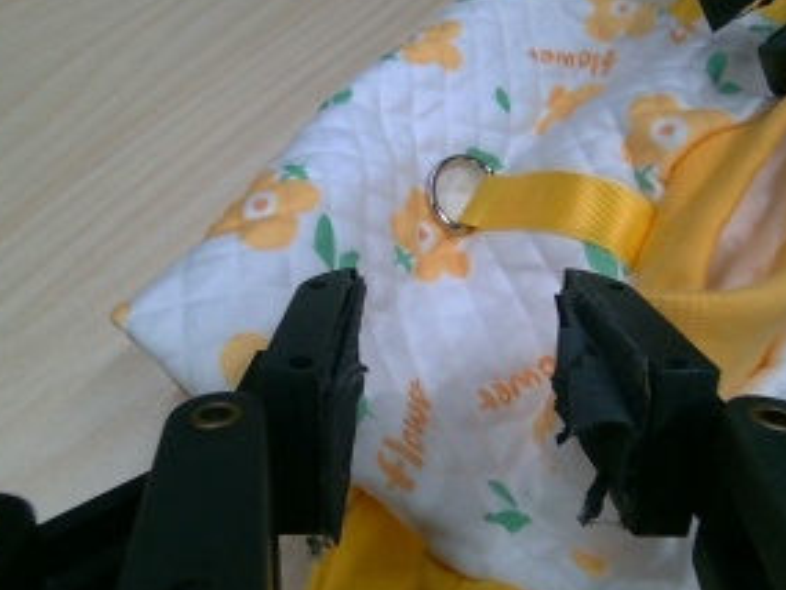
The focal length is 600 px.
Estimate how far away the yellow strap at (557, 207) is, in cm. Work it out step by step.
Physical size ≈ 4.8 cm
Endpoints: (476, 189), (648, 229)
Apparent size = √((648 - 476)² + (229 - 189)²) = 177 px
Distance = focal length × physical size / apparent size = 600 × 4.8 / 177 = 16.3 cm
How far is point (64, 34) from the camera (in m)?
0.228
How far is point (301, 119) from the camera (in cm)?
21.4
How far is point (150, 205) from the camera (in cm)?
18.8
